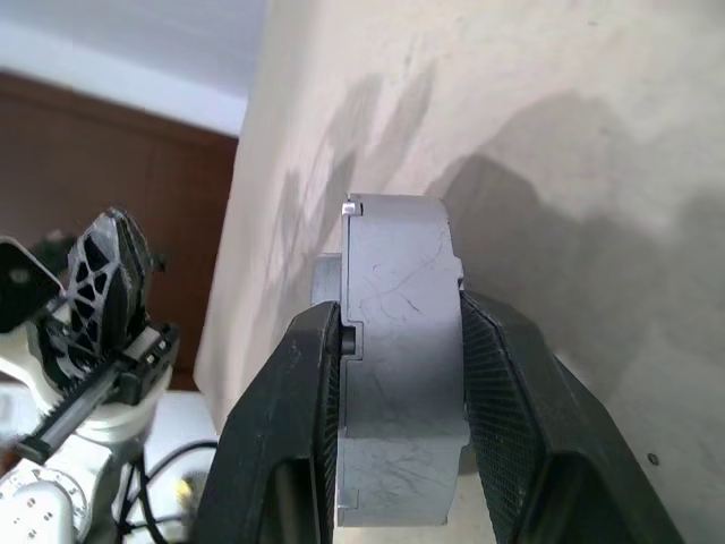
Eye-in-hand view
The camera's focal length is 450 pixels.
How far away does point 513,511 sit from the point where this was shot? Round it.
=> around 7 cm
Tell me the distance between the camera and point 625,145. Round it.
=> around 9 cm
I'm wondering how far point 455,350 is from point 307,385. Round it.
=> around 3 cm
I want to know how far point 629,195 is from the camera. Round it.
=> around 9 cm
Order point 455,350 and point 519,402 by distance to the camera: which is closest?
=> point 519,402
How far is point 531,433 from point 625,145? Round it.
=> around 7 cm
